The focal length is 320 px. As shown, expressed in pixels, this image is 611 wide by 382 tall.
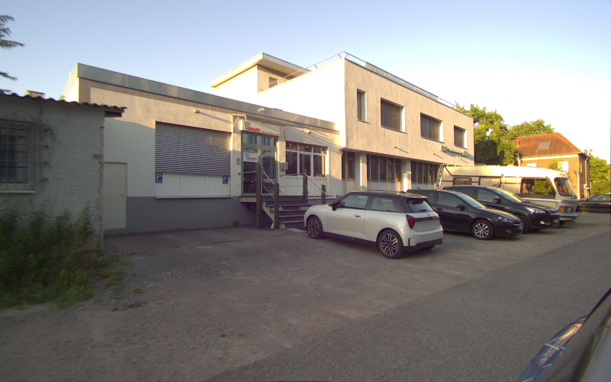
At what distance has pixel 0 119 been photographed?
563 centimetres

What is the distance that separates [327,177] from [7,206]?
13.1 metres

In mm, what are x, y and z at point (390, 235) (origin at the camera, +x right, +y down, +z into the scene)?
(2040, 1061, 7189)

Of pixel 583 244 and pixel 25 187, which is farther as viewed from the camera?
pixel 583 244

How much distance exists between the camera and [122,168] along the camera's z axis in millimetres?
10116

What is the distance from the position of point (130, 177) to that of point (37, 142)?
4372mm

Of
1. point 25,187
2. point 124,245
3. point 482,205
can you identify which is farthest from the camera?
point 482,205

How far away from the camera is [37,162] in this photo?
5.90 metres

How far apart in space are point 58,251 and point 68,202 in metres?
1.18

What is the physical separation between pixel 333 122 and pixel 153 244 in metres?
11.7

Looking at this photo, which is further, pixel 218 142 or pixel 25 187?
pixel 218 142

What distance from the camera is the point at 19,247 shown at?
16.4 ft

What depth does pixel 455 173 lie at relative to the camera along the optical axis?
16234mm

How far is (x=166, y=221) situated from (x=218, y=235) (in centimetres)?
272

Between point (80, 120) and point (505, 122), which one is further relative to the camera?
point (505, 122)

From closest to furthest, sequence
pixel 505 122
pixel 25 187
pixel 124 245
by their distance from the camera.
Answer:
pixel 25 187 < pixel 124 245 < pixel 505 122

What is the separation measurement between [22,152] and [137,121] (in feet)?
15.7

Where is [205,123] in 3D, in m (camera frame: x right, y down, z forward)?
(-3.67, -2.33, 12.02)

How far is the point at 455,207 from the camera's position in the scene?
10.6m

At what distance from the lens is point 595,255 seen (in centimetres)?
725

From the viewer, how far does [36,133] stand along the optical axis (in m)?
5.92

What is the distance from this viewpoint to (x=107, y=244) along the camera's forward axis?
7712mm

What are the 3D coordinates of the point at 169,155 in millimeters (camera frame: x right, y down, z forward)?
(-4668, -1073, 11163)
